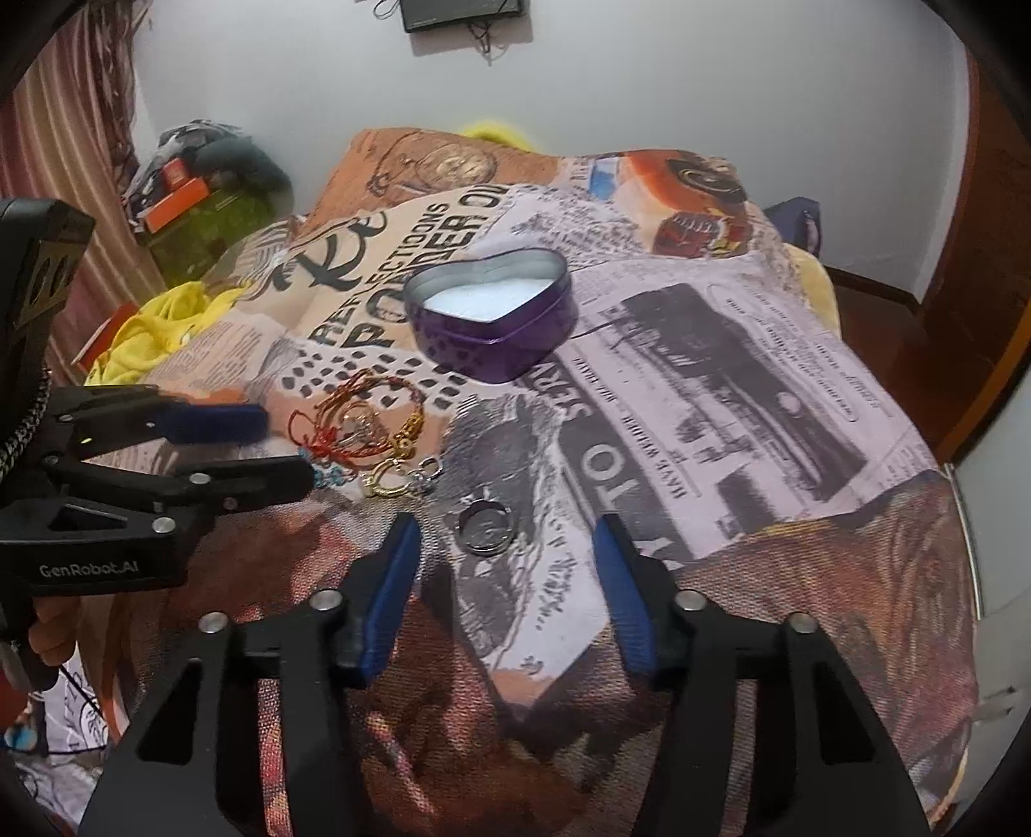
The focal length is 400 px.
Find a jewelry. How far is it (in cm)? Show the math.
Position in the image: (484, 530)
Edges: (464, 550), (506, 508)
Span in pixels = sqrt((506 - 464)**2 + (550 - 508)**2) = 59 px
Actual span ~ 2.3 cm
Distance from the camera = focal length * actual span / span in pixels = 400 * 2.3 / 59 = 15.6 cm
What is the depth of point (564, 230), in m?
0.32
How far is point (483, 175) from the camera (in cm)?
53.8
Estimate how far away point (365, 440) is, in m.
0.19
